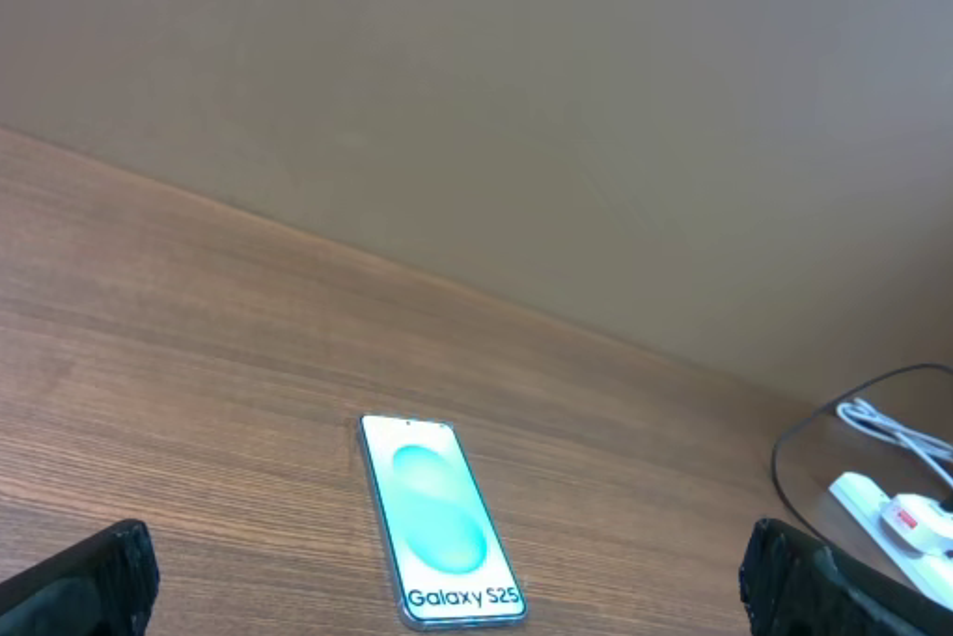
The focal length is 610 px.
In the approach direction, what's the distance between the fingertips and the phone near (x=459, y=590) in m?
0.151
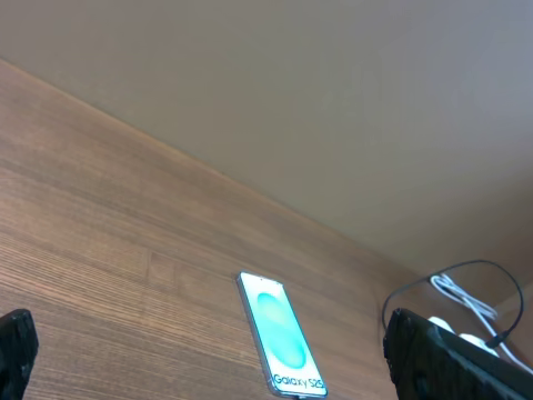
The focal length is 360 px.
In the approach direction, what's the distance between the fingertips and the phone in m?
0.163
